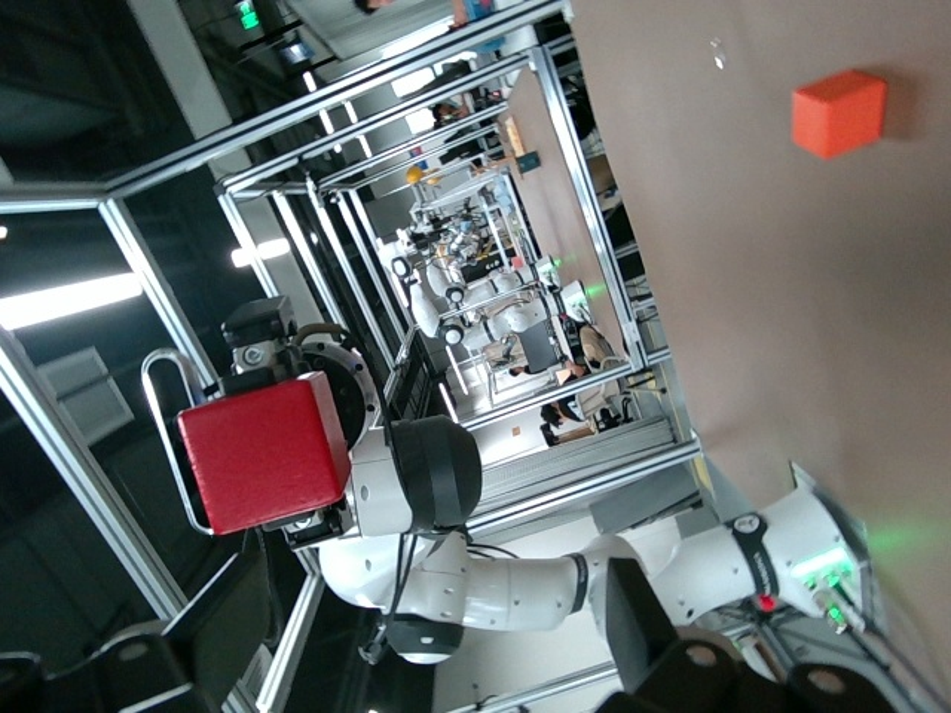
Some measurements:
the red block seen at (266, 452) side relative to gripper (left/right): Left.
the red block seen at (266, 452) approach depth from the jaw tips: 0.119 meters.
